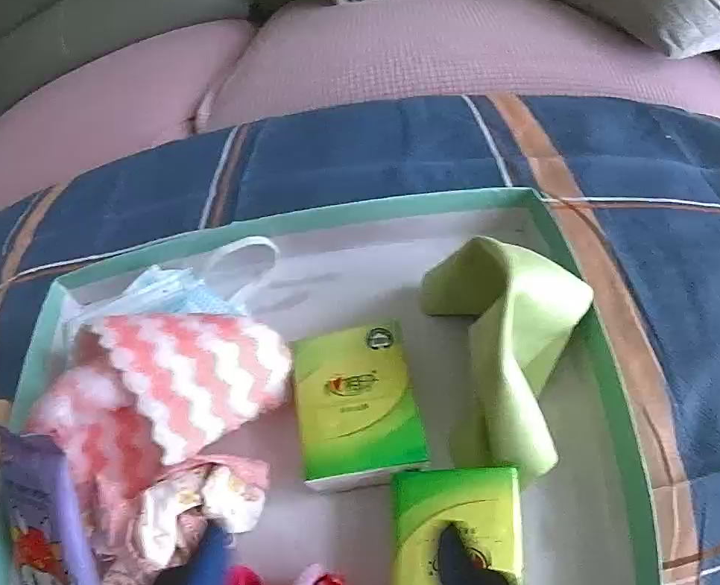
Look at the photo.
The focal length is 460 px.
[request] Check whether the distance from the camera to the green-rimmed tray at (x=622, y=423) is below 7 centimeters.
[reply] No
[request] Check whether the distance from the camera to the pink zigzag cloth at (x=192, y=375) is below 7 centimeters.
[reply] No
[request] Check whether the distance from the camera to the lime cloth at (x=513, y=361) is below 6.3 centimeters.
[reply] No
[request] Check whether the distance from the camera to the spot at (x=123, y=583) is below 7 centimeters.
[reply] No
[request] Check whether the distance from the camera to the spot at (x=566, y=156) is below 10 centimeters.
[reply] No
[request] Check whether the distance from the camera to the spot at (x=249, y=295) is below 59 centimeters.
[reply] Yes
